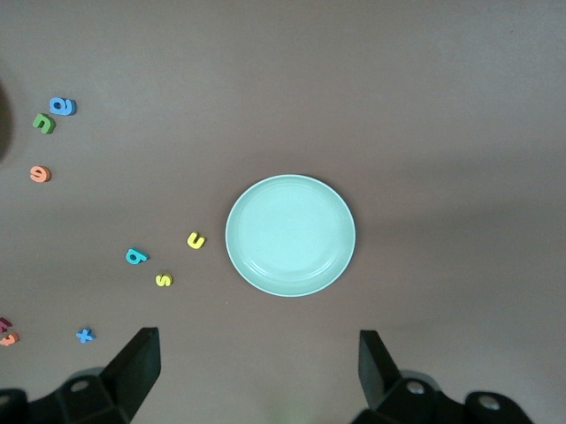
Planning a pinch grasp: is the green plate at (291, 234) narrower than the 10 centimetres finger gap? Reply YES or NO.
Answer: NO
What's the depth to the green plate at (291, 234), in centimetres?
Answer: I'd estimate 54.4 centimetres.
